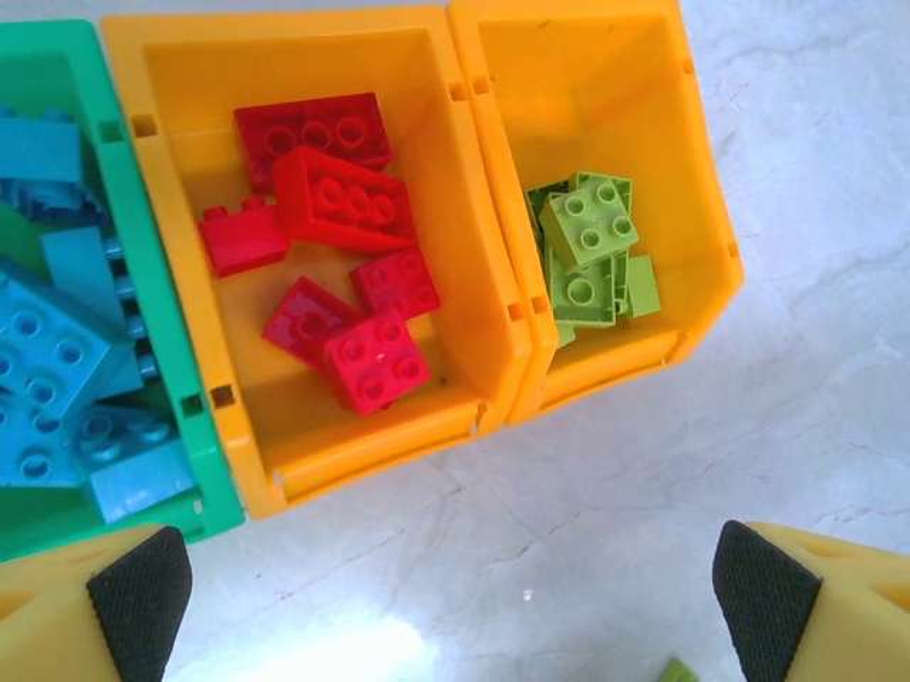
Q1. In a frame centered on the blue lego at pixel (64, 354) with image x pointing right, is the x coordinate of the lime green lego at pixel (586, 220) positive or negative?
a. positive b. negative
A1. a

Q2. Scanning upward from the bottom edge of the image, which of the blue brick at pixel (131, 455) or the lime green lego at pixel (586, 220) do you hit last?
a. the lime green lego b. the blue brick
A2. a

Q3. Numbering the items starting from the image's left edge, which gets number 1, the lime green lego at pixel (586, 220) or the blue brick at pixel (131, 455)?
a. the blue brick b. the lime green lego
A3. a

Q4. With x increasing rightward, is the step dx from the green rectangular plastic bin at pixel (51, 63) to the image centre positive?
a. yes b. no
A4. a

